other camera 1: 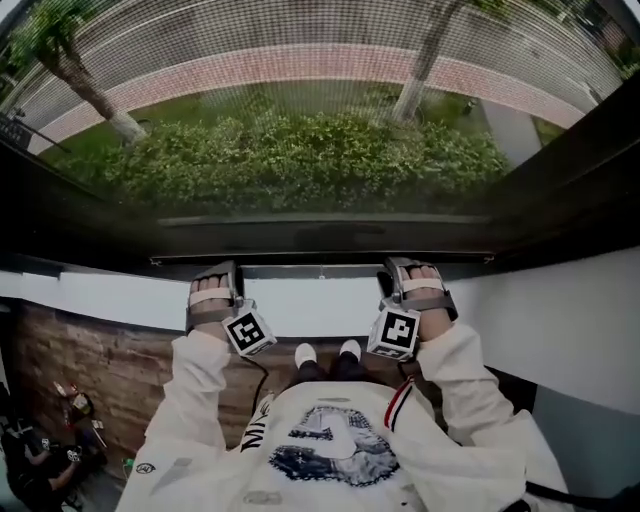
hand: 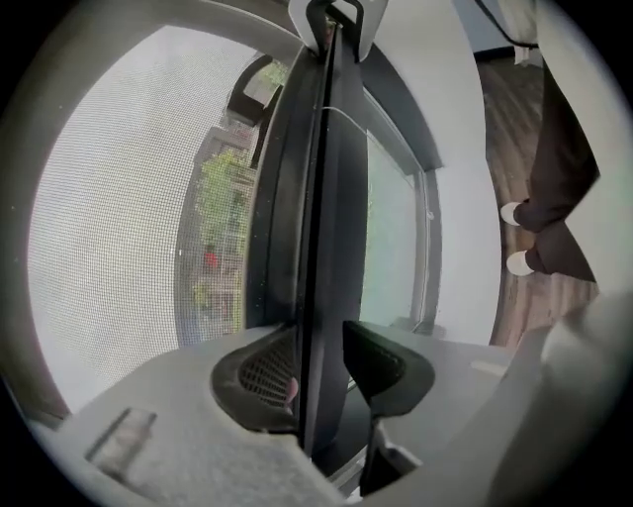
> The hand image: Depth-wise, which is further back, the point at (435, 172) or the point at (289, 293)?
the point at (435, 172)
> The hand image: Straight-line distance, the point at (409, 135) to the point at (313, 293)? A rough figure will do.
773 mm
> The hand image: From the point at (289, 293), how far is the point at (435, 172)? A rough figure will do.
1021 mm
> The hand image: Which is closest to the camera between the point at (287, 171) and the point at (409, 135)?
the point at (287, 171)
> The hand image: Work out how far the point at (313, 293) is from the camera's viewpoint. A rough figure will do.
119 mm
